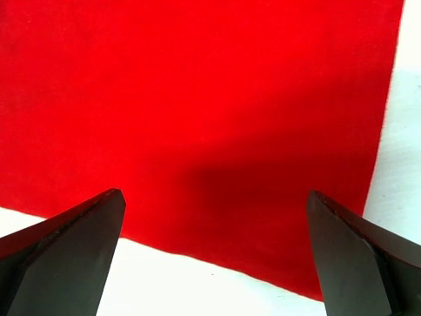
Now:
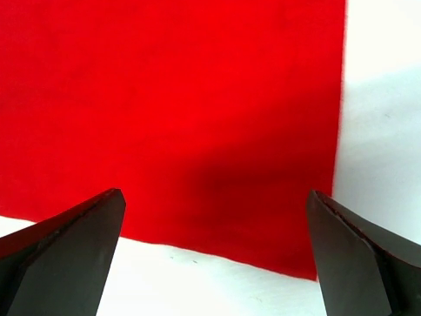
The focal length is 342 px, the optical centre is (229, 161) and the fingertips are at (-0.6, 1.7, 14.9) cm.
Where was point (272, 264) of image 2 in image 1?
[285, 280]
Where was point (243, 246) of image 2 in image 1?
[253, 259]
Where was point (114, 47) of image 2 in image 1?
[144, 48]
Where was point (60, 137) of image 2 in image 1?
[78, 135]
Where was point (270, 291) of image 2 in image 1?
[284, 308]
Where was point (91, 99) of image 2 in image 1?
[114, 99]
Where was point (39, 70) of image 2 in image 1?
[66, 66]
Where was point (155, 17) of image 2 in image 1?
[189, 20]
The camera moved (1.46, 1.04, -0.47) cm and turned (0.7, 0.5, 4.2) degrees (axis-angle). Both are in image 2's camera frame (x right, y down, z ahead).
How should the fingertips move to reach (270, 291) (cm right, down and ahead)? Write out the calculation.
Same point in image 1: (284, 308)
Lens distortion: small
Without the rotation = (284, 308) rotated by (-0.7, -0.5, -4.2) degrees = (292, 308)
Parallax in x = 292 - 270 = 22 px
Pixels from centre = 292 - 229 = 63 px
Depth = (focal length * move right - pixels from centre * move ahead) / parallax = (342 * 1.46 - 63 * (-0.47)) / 22 = (499.32 - (-29.61)) / 22 = 528.93 / 22 = 24.0 cm
Right of the camera = (x - centre x) * depth / focal length = (270 - 229) * 24.0 / 342 = 2.9 cm
Down from the camera = (y - centre y) * depth / focal length = (291 - 161) * 24.0 / 342 = 9.1 cm
Offset = (right, down, depth) - fingertips = (2.9, 9.1, 24.0) - (-0.6, 1.7, 14.9) = (3.5, 7.4, 9.1) cm
Between the fingers? no
